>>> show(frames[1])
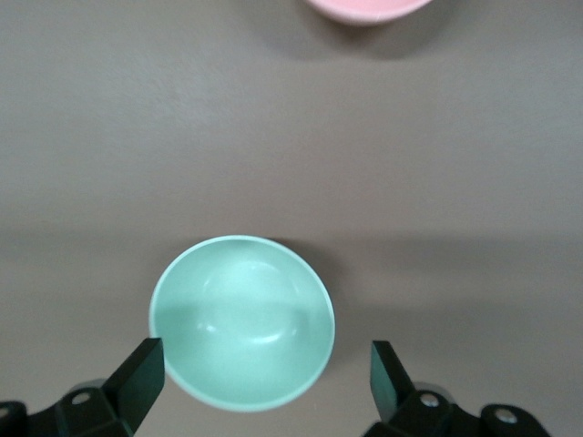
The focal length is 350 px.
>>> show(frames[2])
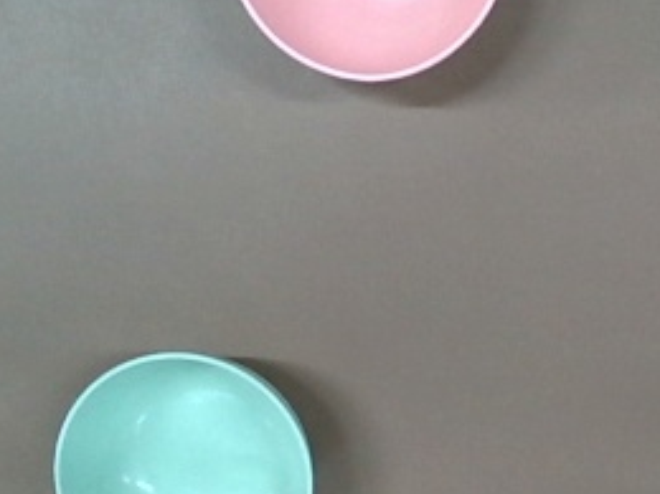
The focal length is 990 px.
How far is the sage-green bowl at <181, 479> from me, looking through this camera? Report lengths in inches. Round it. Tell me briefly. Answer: About 22 in.
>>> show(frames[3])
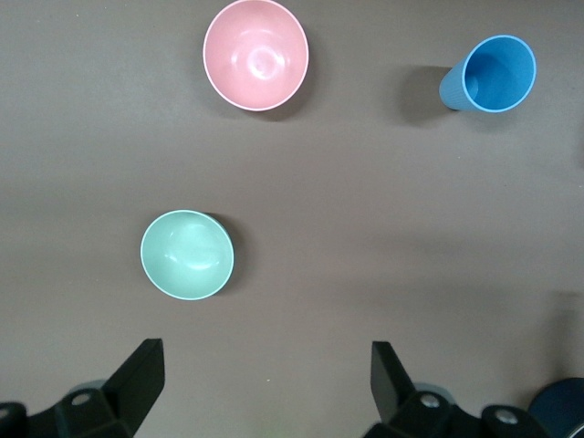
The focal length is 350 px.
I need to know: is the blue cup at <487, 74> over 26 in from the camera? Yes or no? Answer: no
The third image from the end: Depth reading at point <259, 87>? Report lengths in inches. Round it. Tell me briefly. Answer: Depth: 11 in.
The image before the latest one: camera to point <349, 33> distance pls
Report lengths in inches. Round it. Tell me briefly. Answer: Estimated at 20 in.
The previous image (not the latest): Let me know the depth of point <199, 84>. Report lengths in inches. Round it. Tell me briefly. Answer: Around 22 in.
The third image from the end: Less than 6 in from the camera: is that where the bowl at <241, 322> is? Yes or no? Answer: no
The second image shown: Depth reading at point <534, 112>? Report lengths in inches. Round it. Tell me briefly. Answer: Somewhere near 20 in.
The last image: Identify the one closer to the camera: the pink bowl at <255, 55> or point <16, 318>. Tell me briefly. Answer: Should be the pink bowl at <255, 55>.
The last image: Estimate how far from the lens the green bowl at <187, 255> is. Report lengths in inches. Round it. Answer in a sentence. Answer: Its depth is about 22 in.
